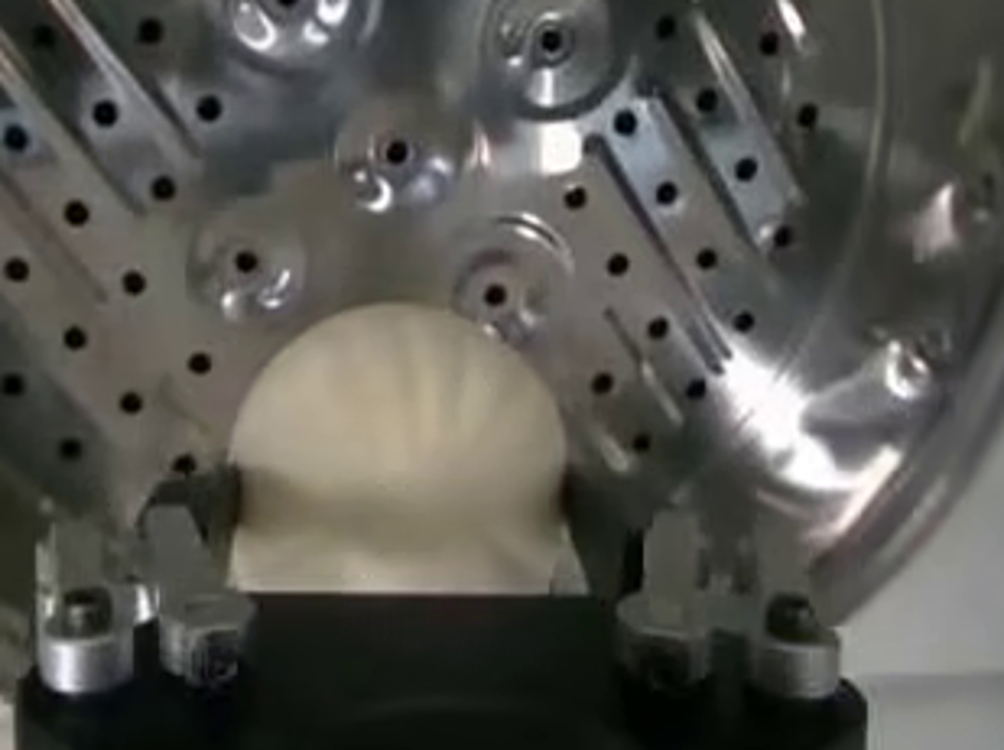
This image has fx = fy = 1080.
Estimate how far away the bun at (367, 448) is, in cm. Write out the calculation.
Real size ≈ 7.4 cm
Opposite edges: (232, 448), (566, 448)
Apparent size = 566 − 232 = 334 px
Depth = focal length × real size ÷ apparent size = 1080 × 7.4 ÷ 334 = 23.9 cm
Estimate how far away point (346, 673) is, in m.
0.15
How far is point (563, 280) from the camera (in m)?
0.32
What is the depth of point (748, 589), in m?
0.16
